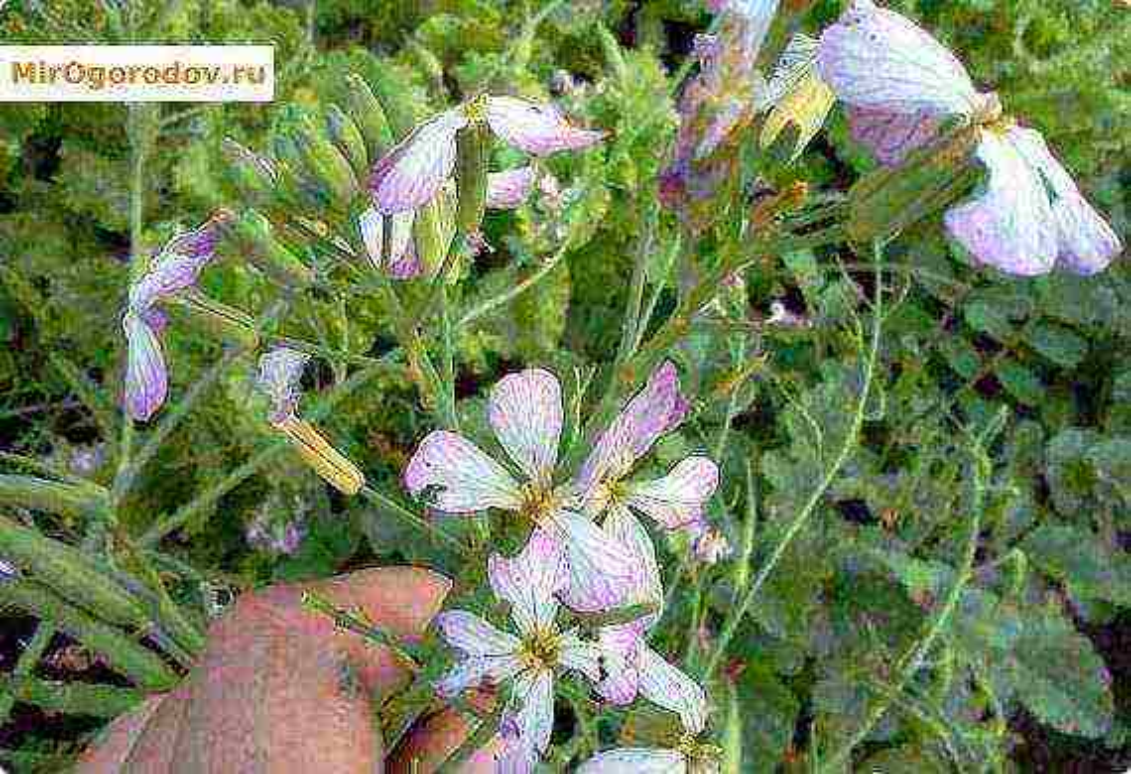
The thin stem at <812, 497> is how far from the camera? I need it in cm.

35.0

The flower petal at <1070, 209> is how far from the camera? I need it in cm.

22.1

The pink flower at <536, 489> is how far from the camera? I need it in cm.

24.7

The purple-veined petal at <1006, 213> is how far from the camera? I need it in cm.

21.2

